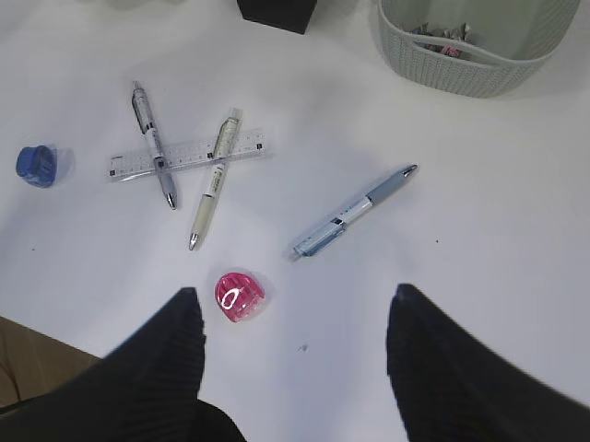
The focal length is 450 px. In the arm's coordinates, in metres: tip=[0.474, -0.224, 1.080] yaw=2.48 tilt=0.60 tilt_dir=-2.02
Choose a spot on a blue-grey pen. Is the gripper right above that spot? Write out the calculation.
Blue-grey pen: at (328, 232)
Going straight down, the gripper lands at: (333, 279)
Error right in the image ≈ -0.004 m
Error up in the image ≈ 0.043 m
Image right, in the arm's axes = (cos(yaw), sin(yaw)) = (cos(2.48), sin(2.48)) = (-0.789, 0.614)
Image up, in the arm's axes = (-sin(yaw), cos(yaw)) = (-0.614, -0.789)
Move = error right × image right + error up × image up = -0.004 × (-0.789, 0.614) + 0.043 × (-0.614, -0.789) = (-0.023, -0.036) m
New position = tip + move = (0.474, -0.224) + (-0.023, -0.036) = (0.451, -0.260) m
Distance to move = √((-0.023)² + (-0.036)²) = 0.043 m
Lined up (within 0.02 m)? 0.043 ≥ 0.02, so no
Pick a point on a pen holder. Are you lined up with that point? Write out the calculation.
Pen holder: at (275, 16)
Going straight down, the gripper lands at: (333, 279)
Error right in the image ≈ -0.054 m
Error up in the image ≈ 0.268 m
Image right, in the arm's axes = (cos(yaw), sin(yaw)) = (cos(2.48), sin(2.48)) = (-0.789, 0.614)
Image up, in the arm's axes = (-sin(yaw), cos(yaw)) = (-0.614, -0.789)
Move = error right × image right + error up × image up = -0.054 × (-0.789, 0.614) + 0.268 × (-0.614, -0.789) = (-0.122, -0.245) m
New position = tip + move = (0.474, -0.224) + (-0.122, -0.245) = (0.352, -0.469) m
Distance to move = √((-0.122)² + (-0.245)²) = 0.274 m
Lined up (within 0.02 m)? 0.274 ≥ 0.02, so no
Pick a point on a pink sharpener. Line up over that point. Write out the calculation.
Pink sharpener: at (238, 294)
Going straight down, the gripper lands at: (333, 279)
Error right in the image ≈ -0.085 m
Error up in the image ≈ -0.012 m
Image right, in the arm's axes = (cos(yaw), sin(yaw)) = (cos(2.48), sin(2.48)) = (-0.789, 0.614)
Image up, in the arm's axes = (-sin(yaw), cos(yaw)) = (-0.614, -0.789)
Move = error right × image right + error up × image up = -0.085 × (-0.789, 0.614) + (-0.012) × (-0.614, -0.789) = (0.074, -0.043) m
New position = tip + move = (0.474, -0.224) + (0.074, -0.043) = (0.548, -0.267) m
Distance to move = √(0.074² + (-0.043)²) = 0.086 m
Lined up before moving (within 0.02 m)? 0.086 ≥ 0.02, so no
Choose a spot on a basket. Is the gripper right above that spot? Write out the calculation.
Basket: at (517, 34)
Going straight down, the gripper lands at: (333, 279)
Error right in the image ≈ 0.182 m
Error up in the image ≈ 0.233 m
Image right, in the arm's axes = (cos(yaw), sin(yaw)) = (cos(2.48), sin(2.48)) = (-0.789, 0.614)
Image up, in the arm's axes = (-sin(yaw), cos(yaw)) = (-0.614, -0.789)
Move = error right × image right + error up × image up = 0.182 × (-0.789, 0.614) + 0.233 × (-0.614, -0.789) = (-0.287, -0.072) m
New position = tip + move = (0.474, -0.224) + (-0.287, -0.072) = (0.187, -0.296) m
Distance to move = √((-0.287)² + (-0.072)²) = 0.296 m
Lined up (within 0.02 m)? 0.296 ≥ 0.02, so no
